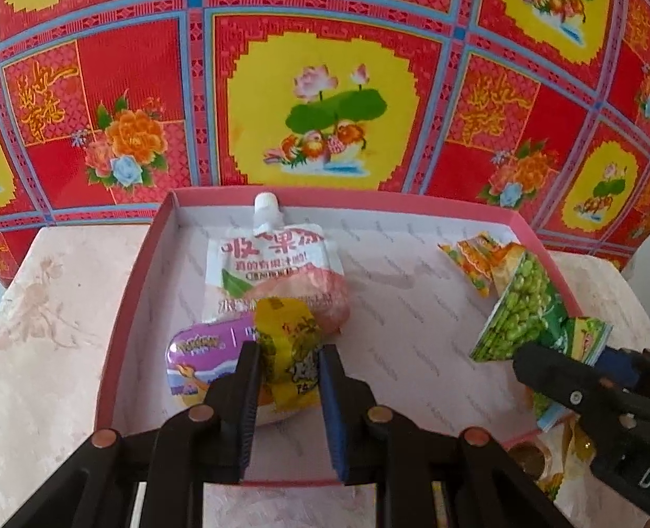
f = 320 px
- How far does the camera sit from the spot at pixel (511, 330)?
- Around 12.3 cm
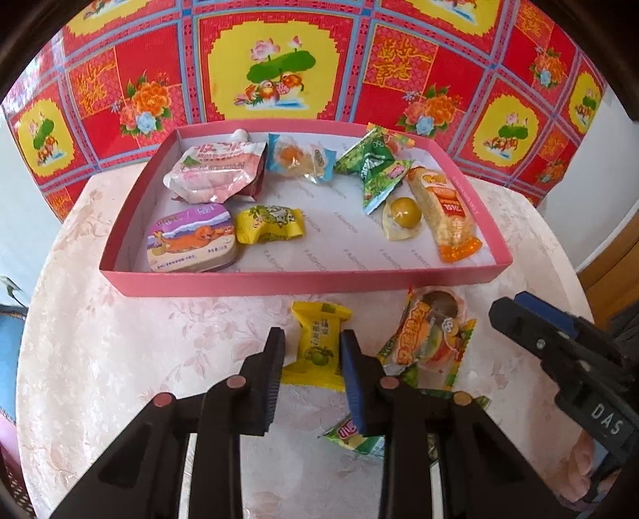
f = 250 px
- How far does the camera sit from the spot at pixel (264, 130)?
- Around 20.7 cm
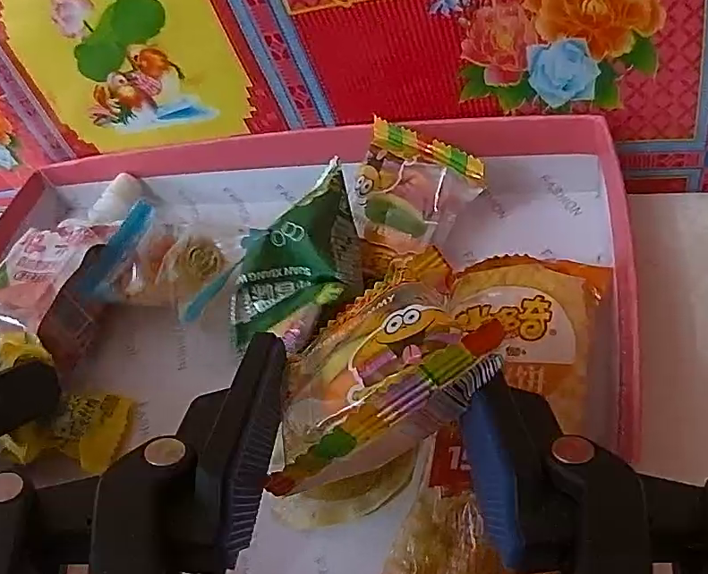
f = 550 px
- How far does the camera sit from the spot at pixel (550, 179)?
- Around 17.4 cm
